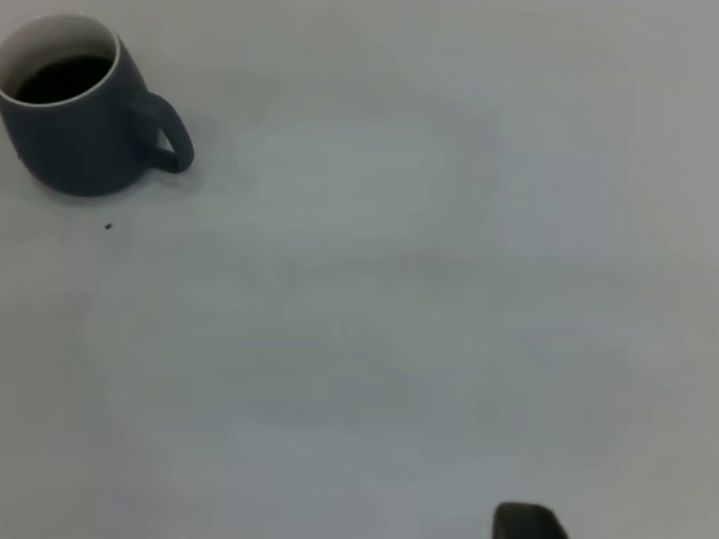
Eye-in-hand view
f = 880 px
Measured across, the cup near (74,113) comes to 8.3 cm.
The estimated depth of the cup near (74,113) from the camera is 46.0 cm.
